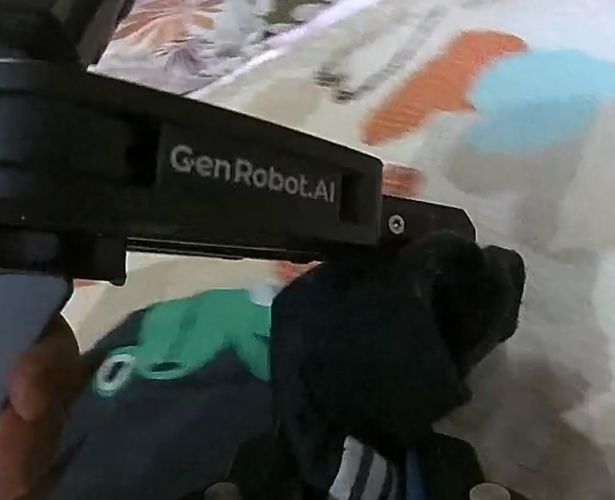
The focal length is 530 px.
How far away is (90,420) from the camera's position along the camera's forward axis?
0.247 m

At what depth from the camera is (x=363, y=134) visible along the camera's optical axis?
1.069ft

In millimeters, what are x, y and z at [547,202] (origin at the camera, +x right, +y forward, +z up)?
(96, 194, 19)

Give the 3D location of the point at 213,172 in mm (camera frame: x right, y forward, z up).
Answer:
(-13, 73, 11)

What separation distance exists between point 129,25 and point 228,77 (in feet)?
0.764

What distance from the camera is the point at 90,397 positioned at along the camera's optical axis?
0.261m

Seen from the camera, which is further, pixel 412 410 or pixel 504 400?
pixel 504 400

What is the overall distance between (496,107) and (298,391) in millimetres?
206

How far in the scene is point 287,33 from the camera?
0.689 meters

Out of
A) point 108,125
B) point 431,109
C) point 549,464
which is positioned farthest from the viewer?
point 431,109

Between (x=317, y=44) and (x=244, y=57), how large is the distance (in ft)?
0.709

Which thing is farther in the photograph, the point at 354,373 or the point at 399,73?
the point at 399,73

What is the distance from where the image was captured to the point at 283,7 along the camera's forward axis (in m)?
0.664

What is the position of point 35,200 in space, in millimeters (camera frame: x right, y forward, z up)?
(-34, 59, 6)

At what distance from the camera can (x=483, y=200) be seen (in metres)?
0.218

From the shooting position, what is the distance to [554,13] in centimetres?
28.3

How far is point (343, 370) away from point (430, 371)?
1.8cm

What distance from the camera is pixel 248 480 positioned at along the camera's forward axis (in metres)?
0.090

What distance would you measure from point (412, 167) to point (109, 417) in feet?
0.659

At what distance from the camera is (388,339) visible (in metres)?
0.102

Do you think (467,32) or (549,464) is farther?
(467,32)

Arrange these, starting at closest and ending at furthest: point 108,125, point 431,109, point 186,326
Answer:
point 108,125 → point 186,326 → point 431,109

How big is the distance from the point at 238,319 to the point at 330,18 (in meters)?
0.506
